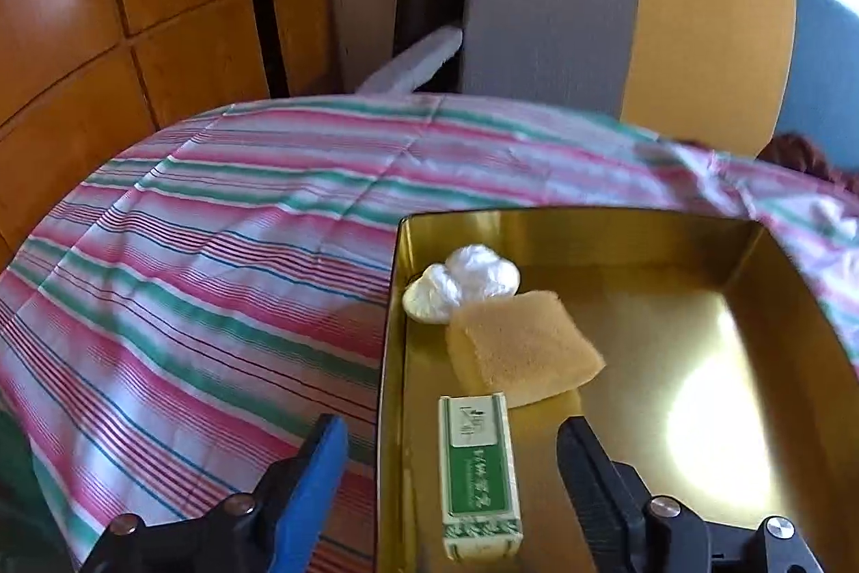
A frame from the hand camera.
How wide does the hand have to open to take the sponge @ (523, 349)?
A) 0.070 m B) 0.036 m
A

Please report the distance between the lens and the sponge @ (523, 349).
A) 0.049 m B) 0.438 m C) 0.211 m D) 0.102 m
C

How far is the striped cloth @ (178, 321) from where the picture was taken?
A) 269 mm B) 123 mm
A

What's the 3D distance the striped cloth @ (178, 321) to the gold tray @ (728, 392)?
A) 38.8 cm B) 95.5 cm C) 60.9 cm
A

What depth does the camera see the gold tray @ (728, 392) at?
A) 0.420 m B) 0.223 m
B

